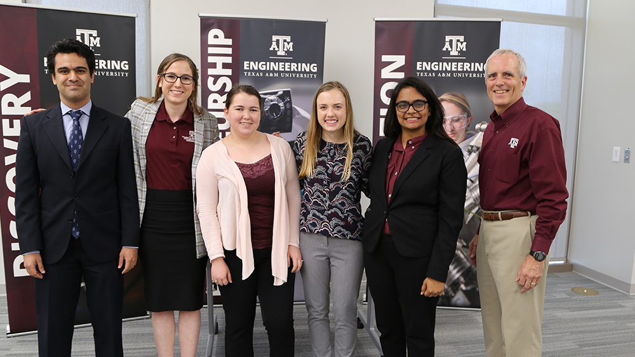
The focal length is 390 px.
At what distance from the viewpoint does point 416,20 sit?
10.3ft

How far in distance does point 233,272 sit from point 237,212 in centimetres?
31

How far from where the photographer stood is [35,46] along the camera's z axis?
271 centimetres

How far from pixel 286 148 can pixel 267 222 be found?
406 mm

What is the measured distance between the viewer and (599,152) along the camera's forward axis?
13.7ft

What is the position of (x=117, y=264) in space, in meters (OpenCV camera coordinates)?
(-1.01, 0.43, 1.95)

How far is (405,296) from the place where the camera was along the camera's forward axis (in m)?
1.85

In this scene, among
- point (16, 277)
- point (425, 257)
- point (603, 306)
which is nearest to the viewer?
point (425, 257)

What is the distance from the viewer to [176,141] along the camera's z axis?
80.6 inches

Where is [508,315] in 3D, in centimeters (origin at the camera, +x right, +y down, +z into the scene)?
(92, 66, 188)

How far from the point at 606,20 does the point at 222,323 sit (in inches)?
190

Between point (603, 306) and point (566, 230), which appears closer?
point (603, 306)

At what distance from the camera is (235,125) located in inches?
75.9

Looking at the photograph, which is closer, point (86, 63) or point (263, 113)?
point (86, 63)

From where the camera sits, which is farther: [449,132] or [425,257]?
[449,132]

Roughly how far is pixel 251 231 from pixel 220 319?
5.31 feet

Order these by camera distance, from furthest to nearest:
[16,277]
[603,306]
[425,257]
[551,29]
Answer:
[551,29]
[603,306]
[16,277]
[425,257]

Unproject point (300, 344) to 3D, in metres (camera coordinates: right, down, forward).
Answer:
(-0.12, 1.20, 2.80)

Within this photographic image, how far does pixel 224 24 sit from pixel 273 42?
0.41 meters

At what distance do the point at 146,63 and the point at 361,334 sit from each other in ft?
9.88

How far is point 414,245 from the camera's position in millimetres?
1782

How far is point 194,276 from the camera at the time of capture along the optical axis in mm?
2092

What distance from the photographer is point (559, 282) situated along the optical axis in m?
4.19
